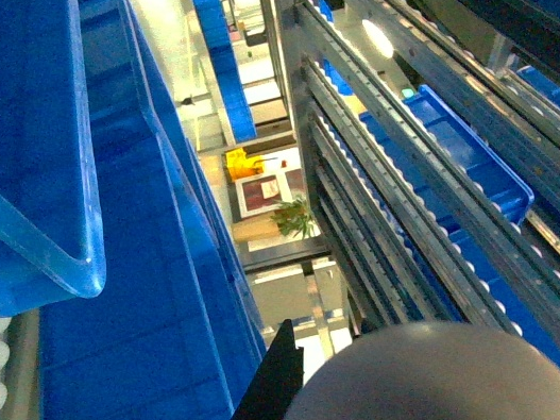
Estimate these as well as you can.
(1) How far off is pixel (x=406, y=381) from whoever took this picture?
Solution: Roughly 3.1in.
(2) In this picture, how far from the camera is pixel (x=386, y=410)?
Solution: Roughly 3.0in.
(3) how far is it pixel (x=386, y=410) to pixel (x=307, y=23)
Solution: Roughly 34.7in.
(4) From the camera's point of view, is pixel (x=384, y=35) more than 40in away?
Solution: No.
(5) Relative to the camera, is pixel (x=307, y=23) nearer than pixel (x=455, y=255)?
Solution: No.
